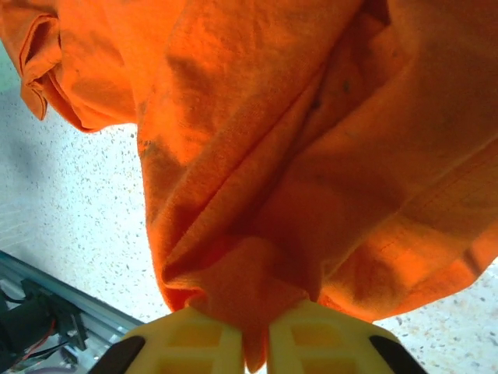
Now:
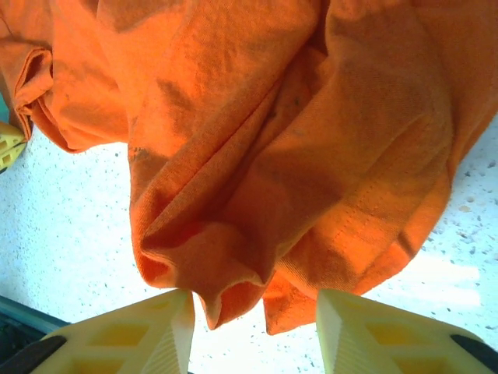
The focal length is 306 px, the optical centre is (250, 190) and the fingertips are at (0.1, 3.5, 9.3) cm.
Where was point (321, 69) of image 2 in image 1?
[377, 44]
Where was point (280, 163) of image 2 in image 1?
[327, 168]
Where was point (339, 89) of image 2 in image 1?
[416, 82]
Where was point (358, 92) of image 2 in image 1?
[443, 86]
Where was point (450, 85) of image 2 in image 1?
out of view
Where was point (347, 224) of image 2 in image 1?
[400, 235]
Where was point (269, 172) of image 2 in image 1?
[312, 177]
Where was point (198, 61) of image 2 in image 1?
[221, 35]
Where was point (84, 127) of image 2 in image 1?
[97, 106]
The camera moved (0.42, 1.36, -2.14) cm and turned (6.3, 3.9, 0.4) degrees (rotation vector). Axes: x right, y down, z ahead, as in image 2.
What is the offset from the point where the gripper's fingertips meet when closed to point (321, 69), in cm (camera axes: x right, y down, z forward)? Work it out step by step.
Same point in image 1: (377, 44)
Lens distortion: small
Corrected for the turn = (377, 44) rotated by (-6.3, -3.9, -0.4) degrees = (347, 86)
Parallax in x = 347 - 321 = 26 px
Pixels from centre = 347 - 250 = 97 px
Depth = (focal length * move right - pixels from centre * move ahead) / parallax = (306 * 0.42 - 97 * (-2.14)) / 26 = (128.52 - (-207.58)) / 26 = 336.1 / 26 = 12.9 cm
Right of the camera = (x - centre x) * depth / focal length = (321 - 250) * 12.9 / 306 = 3.0 cm
Down from the camera = (y - centre y) * depth / focal length = (69 - 190) * 12.9 / 306 = -5.1 cm
From the fingertips = (right, down, depth) - fingertips = (3.0, -5.1, 12.9) - (0.1, 3.5, 9.3) = (2.9, -8.6, 3.6) cm
Between the fingers? no
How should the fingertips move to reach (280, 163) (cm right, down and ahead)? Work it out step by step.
Same point in image 1: (327, 168)
Lens distortion: small
Corrected for the turn = (327, 168) rotated by (-6.3, -3.9, -0.4) degrees = (305, 201)
Parallax in y = 201 - 163 = 38 px
Pixels from centre = 201 - 190 = 11 px
Depth = (focal length * move down - pixels from centre * move ahead) / parallax = (306 * 1.36 - 11 * (-2.14)) / 38 = (416.16 - (-23.54)) / 38 = 439.7 / 38 = 11.6 cm
Right of the camera = (x - centre x) * depth / focal length = (280 - 250) * 11.6 / 306 = 1.1 cm
Down from the camera = (y - centre y) * depth / focal length = (163 - 190) * 11.6 / 306 = -1.0 cm
From the fingertips = (right, down, depth) - fingertips = (1.1, -1.0, 11.6) - (0.1, 3.5, 9.3) = (1.0, -4.5, 2.3) cm
Between the fingers? no
